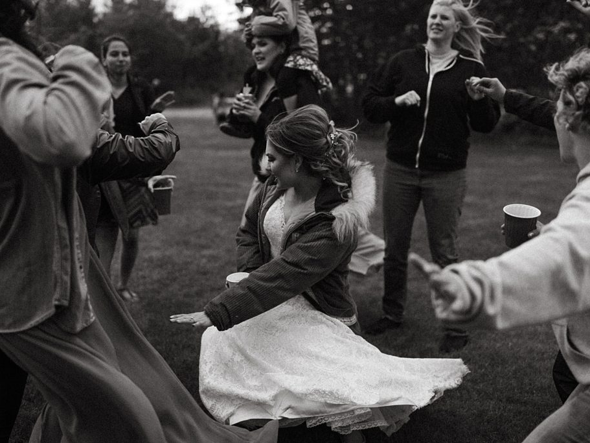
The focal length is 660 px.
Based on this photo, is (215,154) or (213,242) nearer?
(213,242)

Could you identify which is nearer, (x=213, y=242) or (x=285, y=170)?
(x=285, y=170)

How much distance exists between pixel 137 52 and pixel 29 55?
27581 mm

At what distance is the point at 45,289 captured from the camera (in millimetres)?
1990

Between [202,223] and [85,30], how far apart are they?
1944cm

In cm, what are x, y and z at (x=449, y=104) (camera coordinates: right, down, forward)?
(106, -80, 455)

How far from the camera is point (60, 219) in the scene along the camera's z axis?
199 centimetres

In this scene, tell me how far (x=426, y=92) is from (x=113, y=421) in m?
3.24

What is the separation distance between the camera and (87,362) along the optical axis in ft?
6.82

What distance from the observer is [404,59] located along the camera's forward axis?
4800 millimetres

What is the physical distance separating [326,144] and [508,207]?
926 mm

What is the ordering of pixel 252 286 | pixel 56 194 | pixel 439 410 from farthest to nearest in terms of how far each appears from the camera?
pixel 439 410 → pixel 252 286 → pixel 56 194

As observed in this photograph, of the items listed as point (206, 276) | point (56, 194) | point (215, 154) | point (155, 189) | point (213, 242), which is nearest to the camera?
point (56, 194)

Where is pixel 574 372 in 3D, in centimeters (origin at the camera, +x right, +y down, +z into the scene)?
(89, 48, 212)

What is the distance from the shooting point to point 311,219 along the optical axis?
3.17 m

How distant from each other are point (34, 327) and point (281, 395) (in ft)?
4.55

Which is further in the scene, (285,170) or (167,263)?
(167,263)

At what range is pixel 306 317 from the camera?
3.26 meters

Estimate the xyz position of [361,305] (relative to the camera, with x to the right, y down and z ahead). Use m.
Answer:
(0.54, 0.68, 5.36)

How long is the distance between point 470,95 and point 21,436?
131 inches

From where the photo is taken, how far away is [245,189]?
34.4ft

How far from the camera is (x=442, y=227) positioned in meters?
4.61

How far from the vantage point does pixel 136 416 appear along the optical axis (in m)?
2.20
